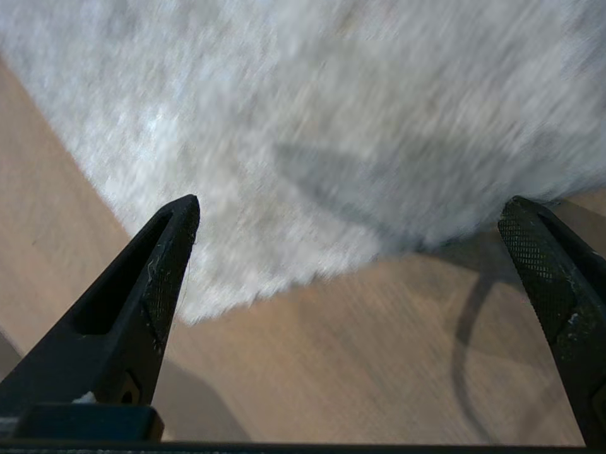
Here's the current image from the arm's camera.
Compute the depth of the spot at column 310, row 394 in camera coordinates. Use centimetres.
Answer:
24.1 cm
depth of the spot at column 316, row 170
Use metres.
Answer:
0.152 m
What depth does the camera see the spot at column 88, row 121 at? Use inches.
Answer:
8.8 in
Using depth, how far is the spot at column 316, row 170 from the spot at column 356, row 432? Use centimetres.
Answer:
16.5 cm
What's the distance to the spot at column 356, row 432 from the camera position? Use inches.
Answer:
9.2 in
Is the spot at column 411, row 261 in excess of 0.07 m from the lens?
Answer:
yes
